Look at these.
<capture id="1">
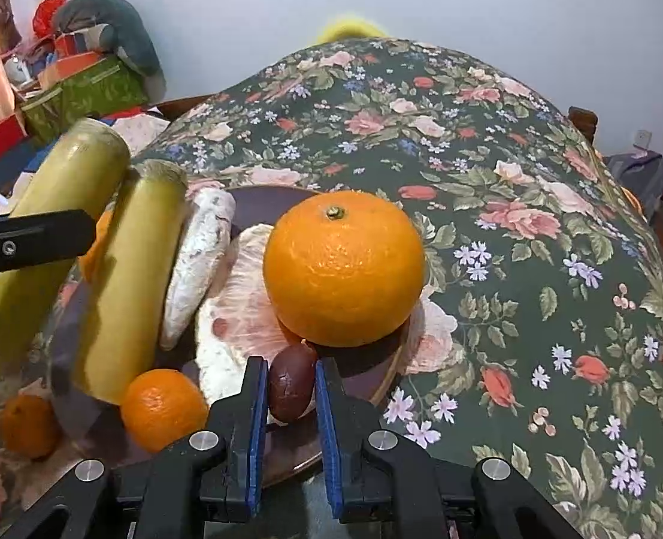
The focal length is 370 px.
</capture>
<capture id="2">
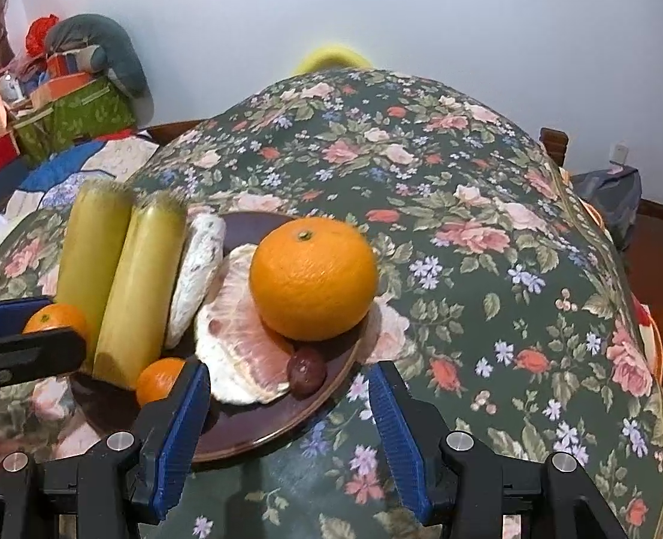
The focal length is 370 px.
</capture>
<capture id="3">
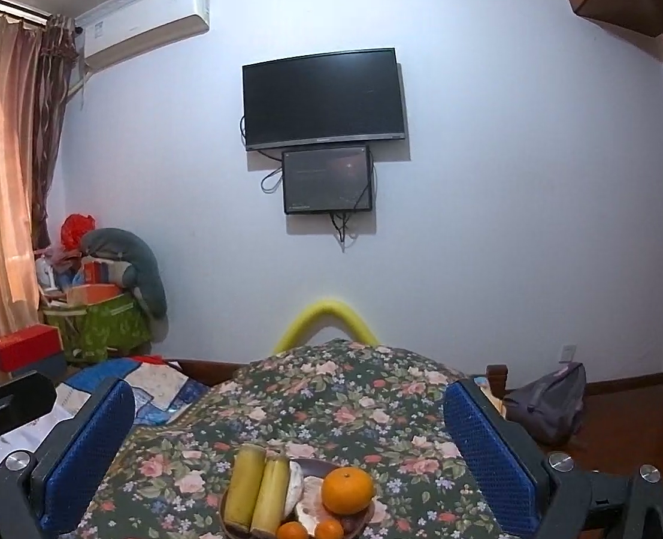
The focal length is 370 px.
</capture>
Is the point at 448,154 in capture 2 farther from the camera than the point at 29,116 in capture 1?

No.

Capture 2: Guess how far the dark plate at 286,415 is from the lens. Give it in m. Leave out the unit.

0.162

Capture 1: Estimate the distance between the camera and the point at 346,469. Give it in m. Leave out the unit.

0.071

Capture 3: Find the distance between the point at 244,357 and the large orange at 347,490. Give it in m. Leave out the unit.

1.555

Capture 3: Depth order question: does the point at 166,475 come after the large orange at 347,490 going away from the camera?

Yes.

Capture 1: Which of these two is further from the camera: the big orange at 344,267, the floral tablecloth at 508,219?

floral tablecloth

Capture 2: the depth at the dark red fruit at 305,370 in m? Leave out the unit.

0.174

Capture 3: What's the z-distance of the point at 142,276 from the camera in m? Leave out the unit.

1.732

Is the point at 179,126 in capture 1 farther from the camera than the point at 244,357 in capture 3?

No.

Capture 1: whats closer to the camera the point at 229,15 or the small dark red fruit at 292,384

small dark red fruit at 292,384

